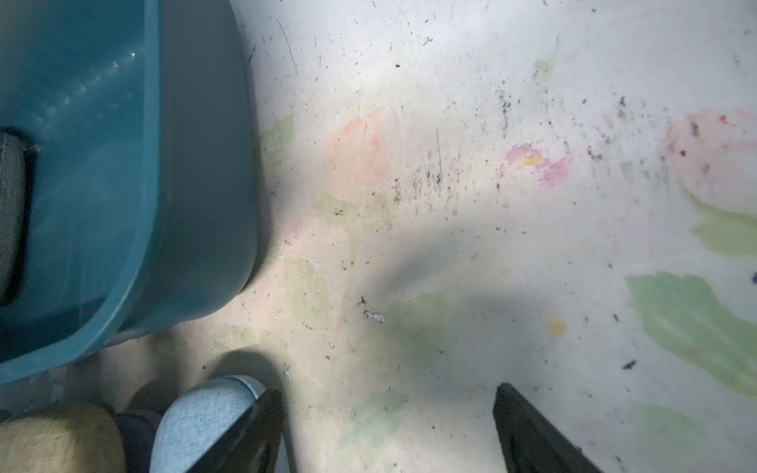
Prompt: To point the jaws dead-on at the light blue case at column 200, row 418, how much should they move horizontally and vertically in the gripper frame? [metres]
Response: left: 0.085 metres, down: 0.037 metres

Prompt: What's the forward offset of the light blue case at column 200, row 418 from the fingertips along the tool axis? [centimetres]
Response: 1.4 centimetres

